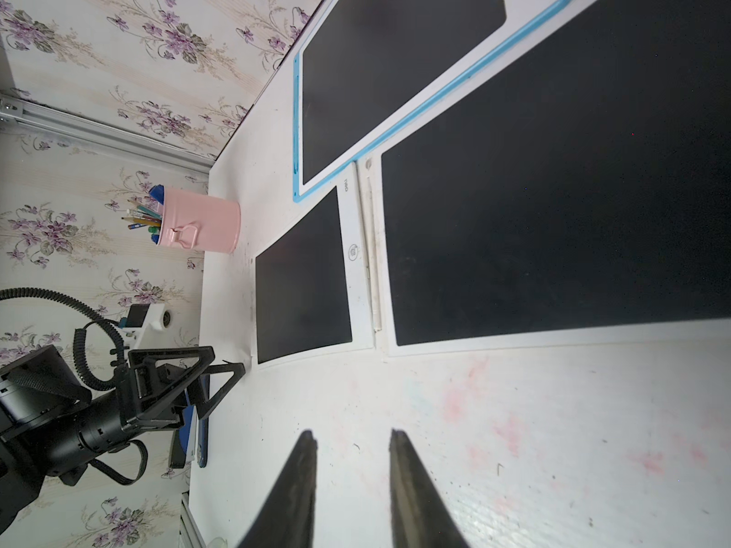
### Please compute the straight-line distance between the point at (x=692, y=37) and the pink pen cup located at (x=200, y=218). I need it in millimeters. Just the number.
521

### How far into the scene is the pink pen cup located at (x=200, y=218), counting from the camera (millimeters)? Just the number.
473

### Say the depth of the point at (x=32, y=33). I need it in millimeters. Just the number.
425

